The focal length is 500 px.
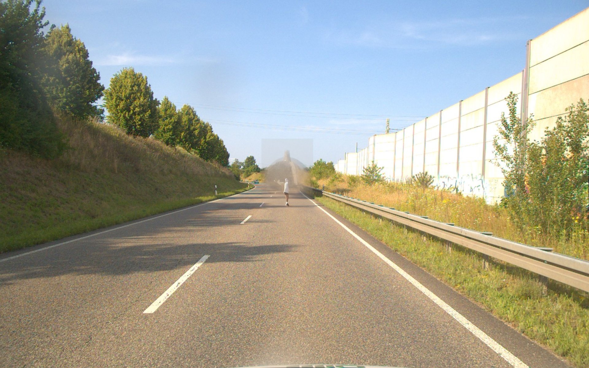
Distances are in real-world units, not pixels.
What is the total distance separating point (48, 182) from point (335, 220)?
1245 cm

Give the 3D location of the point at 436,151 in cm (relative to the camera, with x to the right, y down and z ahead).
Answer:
(1104, -225, 3976)

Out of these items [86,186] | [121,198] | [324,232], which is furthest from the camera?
[121,198]

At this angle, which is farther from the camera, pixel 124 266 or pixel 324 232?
pixel 324 232

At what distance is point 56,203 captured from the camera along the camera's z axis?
62.5ft

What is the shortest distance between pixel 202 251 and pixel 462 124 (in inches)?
1061

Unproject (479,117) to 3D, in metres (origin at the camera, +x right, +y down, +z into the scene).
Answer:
(11.01, -3.67, 30.23)

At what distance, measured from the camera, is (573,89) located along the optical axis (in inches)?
631

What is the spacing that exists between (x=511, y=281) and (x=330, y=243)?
534cm

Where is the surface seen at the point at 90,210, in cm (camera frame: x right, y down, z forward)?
(-872, 118, 2063)

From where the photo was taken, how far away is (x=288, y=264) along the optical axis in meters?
9.06

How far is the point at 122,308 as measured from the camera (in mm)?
5860

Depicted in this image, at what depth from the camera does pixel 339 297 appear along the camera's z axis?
6554 mm

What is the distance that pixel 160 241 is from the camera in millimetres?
12013

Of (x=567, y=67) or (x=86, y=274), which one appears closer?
(x=86, y=274)

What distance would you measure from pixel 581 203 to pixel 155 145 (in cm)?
5108

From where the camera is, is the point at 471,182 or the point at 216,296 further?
the point at 471,182

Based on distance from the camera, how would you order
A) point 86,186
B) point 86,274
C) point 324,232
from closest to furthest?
point 86,274, point 324,232, point 86,186

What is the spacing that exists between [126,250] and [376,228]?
305 inches

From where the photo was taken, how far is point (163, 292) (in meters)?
6.69

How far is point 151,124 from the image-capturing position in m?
49.9

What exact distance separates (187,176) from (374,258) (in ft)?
156

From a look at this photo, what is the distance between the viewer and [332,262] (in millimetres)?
9321
